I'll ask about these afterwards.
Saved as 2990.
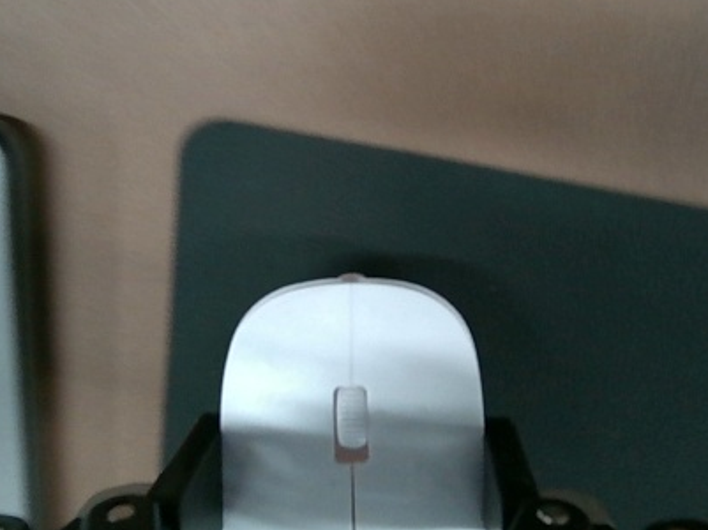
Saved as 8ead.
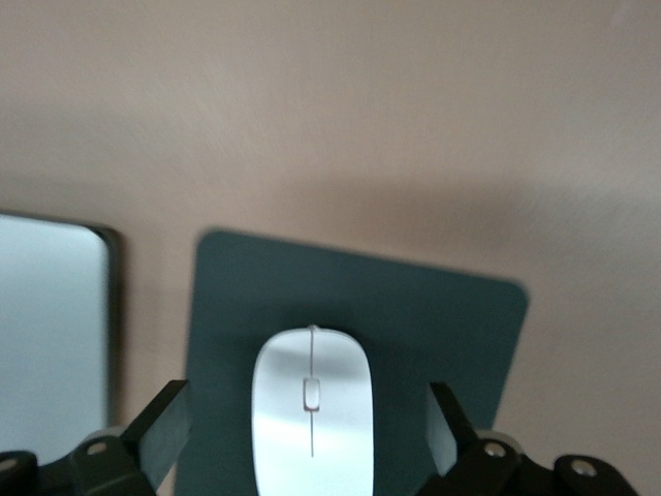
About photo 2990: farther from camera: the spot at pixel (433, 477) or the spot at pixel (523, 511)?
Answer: spot at pixel (433, 477)
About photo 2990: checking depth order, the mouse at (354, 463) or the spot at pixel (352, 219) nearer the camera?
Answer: mouse at (354, 463)
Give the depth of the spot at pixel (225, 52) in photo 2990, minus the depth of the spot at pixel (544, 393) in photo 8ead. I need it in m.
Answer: -0.039
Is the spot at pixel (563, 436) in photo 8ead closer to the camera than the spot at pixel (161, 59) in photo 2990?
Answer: No
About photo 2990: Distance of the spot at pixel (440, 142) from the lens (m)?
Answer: 0.165
